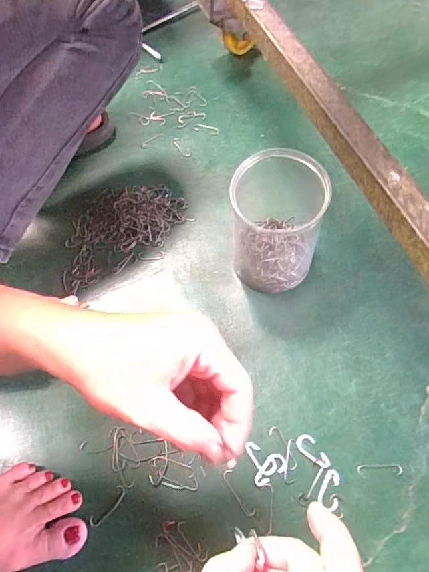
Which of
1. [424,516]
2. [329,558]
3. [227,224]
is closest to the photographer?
[329,558]

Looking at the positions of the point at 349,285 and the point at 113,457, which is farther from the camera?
the point at 349,285

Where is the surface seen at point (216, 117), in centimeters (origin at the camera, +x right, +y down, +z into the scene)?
(0.3, -27.7, 66.6)

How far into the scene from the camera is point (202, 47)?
767 mm

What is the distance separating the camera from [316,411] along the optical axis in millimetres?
426

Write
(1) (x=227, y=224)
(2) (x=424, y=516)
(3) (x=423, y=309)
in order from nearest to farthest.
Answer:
(2) (x=424, y=516), (3) (x=423, y=309), (1) (x=227, y=224)

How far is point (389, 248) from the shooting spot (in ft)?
1.718

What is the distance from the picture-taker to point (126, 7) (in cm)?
42.8

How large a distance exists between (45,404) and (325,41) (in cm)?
78.3

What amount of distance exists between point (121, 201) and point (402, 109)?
47.4 cm

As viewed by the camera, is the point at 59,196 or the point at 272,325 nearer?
the point at 272,325

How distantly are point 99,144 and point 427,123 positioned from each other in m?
0.519

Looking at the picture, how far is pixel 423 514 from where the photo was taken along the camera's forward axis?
14.77 inches

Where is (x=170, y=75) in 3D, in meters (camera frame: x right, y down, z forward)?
(-0.080, -0.381, 0.732)

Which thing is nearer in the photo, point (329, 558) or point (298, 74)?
point (329, 558)

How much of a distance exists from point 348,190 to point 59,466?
0.499 metres

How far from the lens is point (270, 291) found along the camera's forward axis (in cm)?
49.4

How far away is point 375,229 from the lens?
21.20 inches

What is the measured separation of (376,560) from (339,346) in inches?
7.89

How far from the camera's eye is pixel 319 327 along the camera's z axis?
46.9 cm

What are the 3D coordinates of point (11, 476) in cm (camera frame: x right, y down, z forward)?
(-19.9, 18.7, 39.8)

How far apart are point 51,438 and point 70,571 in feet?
0.405

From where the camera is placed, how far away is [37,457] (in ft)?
1.380
